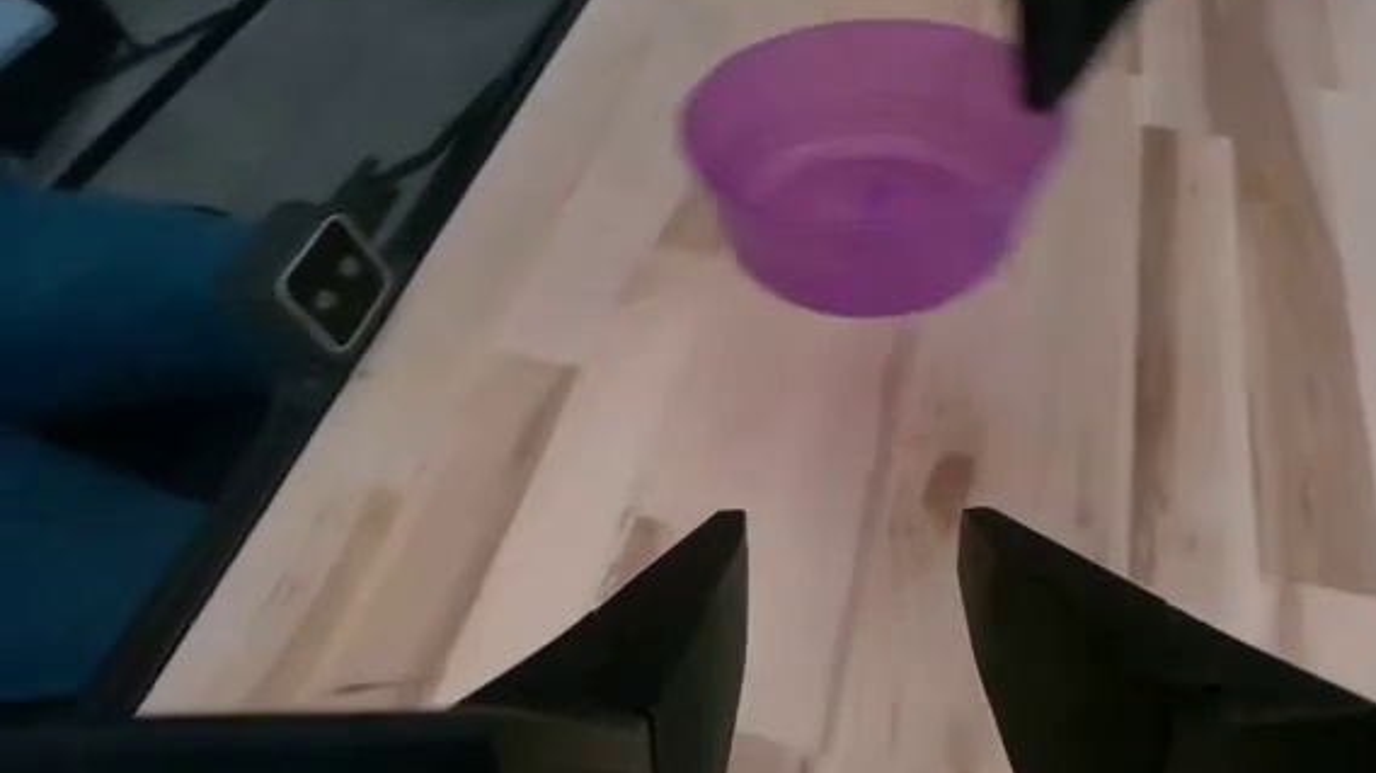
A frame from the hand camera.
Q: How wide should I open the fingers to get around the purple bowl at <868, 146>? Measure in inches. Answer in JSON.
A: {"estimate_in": 4.4}
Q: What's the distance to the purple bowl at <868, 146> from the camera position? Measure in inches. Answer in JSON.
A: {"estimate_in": 11.5}
